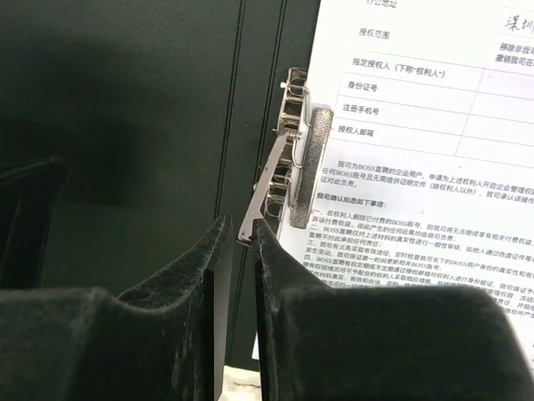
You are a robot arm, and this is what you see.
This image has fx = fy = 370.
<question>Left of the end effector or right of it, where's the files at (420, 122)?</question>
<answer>Easy: right.</answer>
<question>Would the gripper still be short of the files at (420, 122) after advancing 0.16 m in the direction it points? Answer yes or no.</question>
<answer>no</answer>
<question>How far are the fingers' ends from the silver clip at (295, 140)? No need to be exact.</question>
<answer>0.07 m in a straight line.</answer>
